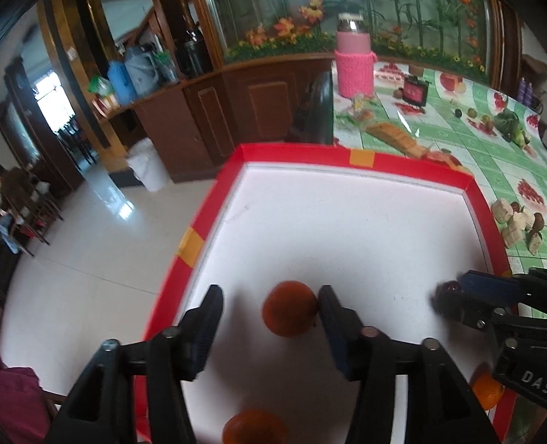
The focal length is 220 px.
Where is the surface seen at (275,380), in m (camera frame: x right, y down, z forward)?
(0.002, 0.095, 0.107)

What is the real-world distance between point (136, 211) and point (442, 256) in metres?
1.823

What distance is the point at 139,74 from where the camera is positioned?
89.7 cm

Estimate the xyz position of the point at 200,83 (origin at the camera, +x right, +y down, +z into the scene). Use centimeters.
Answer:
(-41.2, -80.0, 103.8)

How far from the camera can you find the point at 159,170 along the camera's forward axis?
151.8cm

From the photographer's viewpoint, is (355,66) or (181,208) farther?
(181,208)

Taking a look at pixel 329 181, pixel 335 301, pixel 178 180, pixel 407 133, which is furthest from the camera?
pixel 178 180

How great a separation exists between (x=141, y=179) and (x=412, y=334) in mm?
1862

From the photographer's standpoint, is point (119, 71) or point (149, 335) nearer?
point (149, 335)

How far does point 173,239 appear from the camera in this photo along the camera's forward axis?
4.028 ft

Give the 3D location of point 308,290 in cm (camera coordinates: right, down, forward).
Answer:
(2.0, 3.8, 11.7)

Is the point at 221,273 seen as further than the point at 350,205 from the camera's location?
No

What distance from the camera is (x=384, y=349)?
0.062m

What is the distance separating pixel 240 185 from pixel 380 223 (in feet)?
0.448

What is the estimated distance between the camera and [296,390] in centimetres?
10.1

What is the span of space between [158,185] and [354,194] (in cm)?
173.2

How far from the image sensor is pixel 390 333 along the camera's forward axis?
0.115 meters

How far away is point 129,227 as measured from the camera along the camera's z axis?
140.0 centimetres

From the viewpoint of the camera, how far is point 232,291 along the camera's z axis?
0.487 ft

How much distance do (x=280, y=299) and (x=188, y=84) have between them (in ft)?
4.265

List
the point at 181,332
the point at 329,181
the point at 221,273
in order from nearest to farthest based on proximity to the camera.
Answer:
the point at 181,332 < the point at 221,273 < the point at 329,181

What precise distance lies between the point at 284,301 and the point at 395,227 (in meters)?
0.118

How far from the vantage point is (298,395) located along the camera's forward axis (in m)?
0.099
